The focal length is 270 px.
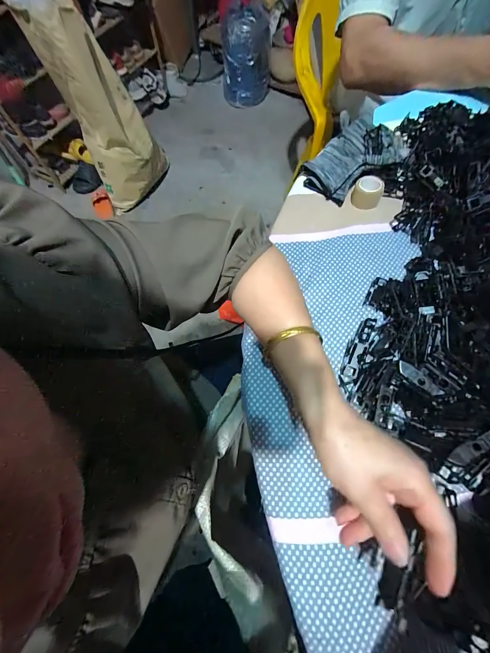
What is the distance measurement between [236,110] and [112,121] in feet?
3.526

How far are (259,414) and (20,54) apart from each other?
1.850m

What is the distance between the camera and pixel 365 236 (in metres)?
0.350

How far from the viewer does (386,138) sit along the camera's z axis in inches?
13.95

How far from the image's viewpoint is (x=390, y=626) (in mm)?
215

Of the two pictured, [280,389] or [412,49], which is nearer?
[280,389]

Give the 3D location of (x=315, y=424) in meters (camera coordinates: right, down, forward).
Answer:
(0.053, 0.073, 0.200)

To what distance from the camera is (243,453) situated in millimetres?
850

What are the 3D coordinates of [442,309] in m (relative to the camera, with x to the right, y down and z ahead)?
(0.214, -0.018, 0.284)

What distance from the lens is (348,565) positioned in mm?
231

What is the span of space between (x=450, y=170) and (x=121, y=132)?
131.9cm

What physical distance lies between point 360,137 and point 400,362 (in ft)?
1.043

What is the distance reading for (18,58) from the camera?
1173mm

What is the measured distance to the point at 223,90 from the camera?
1.953 metres

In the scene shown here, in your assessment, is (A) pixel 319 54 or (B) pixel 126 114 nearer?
(A) pixel 319 54

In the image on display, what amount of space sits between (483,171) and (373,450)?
33.2 cm

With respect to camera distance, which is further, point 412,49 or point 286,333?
point 412,49

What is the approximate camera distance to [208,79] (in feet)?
6.591

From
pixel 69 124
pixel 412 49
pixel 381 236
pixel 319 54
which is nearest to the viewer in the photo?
pixel 381 236

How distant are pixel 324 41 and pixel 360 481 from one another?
1.360m

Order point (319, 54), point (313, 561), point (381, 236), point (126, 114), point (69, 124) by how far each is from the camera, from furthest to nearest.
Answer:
point (69, 124) → point (126, 114) → point (319, 54) → point (381, 236) → point (313, 561)

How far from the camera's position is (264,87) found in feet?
5.897

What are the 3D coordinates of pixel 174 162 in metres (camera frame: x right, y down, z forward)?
(-0.471, -1.103, 1.778)
